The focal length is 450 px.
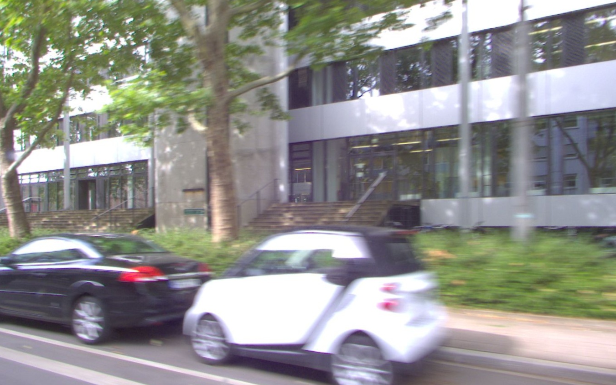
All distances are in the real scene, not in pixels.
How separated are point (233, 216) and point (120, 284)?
15.8ft

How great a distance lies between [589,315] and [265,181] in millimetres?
14657

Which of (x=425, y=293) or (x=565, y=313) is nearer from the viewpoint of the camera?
(x=425, y=293)

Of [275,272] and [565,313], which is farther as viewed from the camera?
[565,313]

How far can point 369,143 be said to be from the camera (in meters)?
27.2

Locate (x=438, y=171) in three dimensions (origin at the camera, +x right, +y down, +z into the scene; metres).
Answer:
(6.07, -0.93, 21.19)

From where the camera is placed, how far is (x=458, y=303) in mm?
7238

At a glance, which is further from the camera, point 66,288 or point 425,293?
point 66,288

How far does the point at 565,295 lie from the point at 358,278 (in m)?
4.15

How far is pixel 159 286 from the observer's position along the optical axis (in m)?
5.78

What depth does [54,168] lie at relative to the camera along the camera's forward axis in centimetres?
3432

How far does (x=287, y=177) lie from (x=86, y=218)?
12.4m

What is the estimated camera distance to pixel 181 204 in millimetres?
21049

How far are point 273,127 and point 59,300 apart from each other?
1488 cm

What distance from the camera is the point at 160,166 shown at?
21.9 metres

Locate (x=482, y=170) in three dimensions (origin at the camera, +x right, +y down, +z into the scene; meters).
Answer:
(7.46, -0.87, 19.54)

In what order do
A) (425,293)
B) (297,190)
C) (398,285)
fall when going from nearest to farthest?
(398,285), (425,293), (297,190)

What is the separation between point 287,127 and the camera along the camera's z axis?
64.5 ft

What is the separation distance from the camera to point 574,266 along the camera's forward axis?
709 centimetres

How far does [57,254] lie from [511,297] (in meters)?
6.80

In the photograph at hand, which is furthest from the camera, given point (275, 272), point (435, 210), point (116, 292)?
point (435, 210)

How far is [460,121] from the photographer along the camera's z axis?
1988 cm

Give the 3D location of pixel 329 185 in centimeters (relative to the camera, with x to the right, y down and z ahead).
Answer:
(113, -34, 2384)
